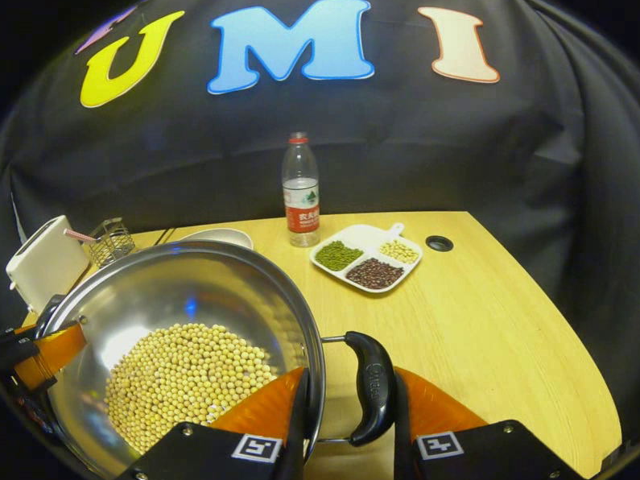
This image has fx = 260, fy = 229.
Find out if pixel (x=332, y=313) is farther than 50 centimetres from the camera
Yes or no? No.
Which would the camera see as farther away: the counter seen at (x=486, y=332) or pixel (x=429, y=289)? Pixel (x=429, y=289).
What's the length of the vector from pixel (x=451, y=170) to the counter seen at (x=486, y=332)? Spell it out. Forty-one centimetres.
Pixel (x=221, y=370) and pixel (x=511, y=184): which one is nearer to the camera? Pixel (x=221, y=370).
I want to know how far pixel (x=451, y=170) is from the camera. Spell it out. Fifty-one centimetres.
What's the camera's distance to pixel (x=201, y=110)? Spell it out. Forty-five centimetres.
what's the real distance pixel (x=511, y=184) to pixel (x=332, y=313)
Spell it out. Fifty-six centimetres.
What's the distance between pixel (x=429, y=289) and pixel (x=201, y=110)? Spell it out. Fifty-nine centimetres.
